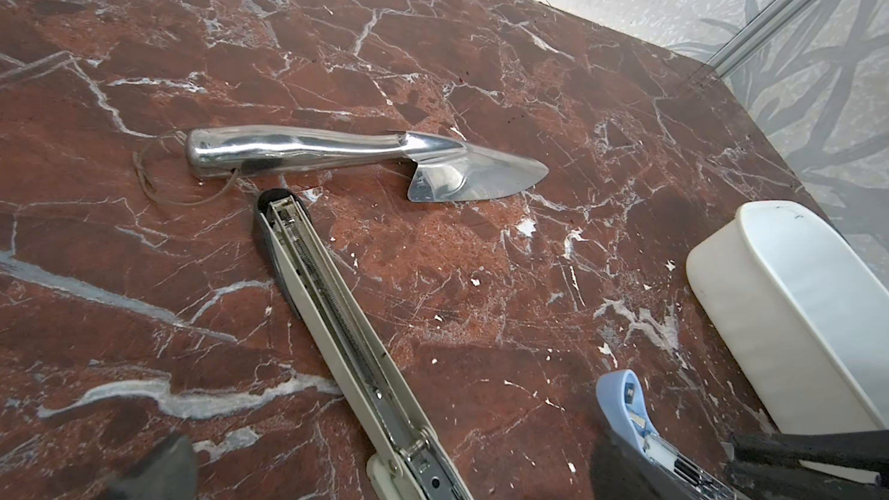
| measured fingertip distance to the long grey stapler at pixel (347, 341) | 0.105 metres |
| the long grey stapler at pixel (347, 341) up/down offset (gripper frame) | down: 0.048 metres |
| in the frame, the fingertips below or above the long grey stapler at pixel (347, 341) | below |
